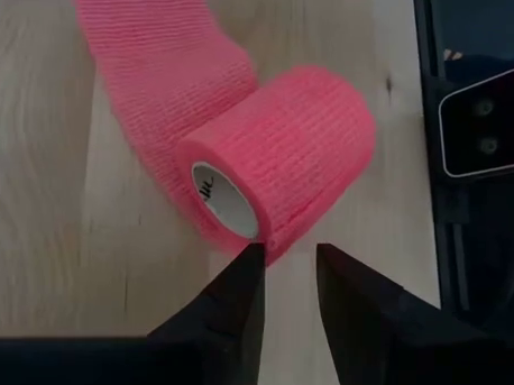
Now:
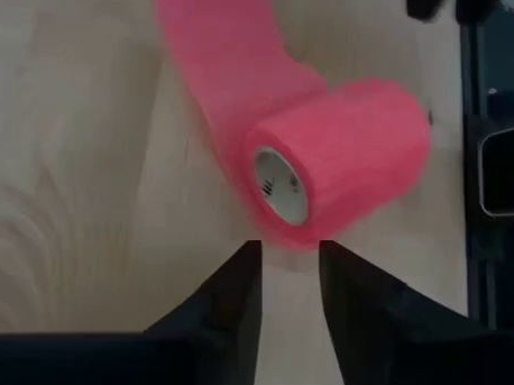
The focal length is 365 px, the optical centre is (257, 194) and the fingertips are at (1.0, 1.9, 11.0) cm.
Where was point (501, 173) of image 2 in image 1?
[460, 133]
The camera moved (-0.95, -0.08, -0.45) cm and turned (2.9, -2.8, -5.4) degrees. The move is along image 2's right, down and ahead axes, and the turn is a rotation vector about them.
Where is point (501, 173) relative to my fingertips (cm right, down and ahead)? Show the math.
Match in image 1: (460, 133)
Lens distortion: small
With the camera's turn undone = (460, 133) rotated by (-2.9, 2.8, 5.4) degrees = (487, 171)
Disparity in x = 487 - 501 = -14 px
Pixels from centre = 487 - 257 = 230 px
Depth = (focal length · move right - pixels from centre · move ahead) / disparity = (365 · (-0.95) - 230 · (-0.45)) / (-14) = (-346.75 - (-103.5)) / (-14) = -243.25 / (-14) = 17.4 cm
Right of the camera ≈ 11.8 cm
Down from the camera ≈ -1.0 cm
Offset = (right, down, depth) - fingertips = (11.8, -1.0, 17.4) - (1.0, 1.9, 11.0) = (10.8, -2.9, 6.4) cm
Between the fingers? no
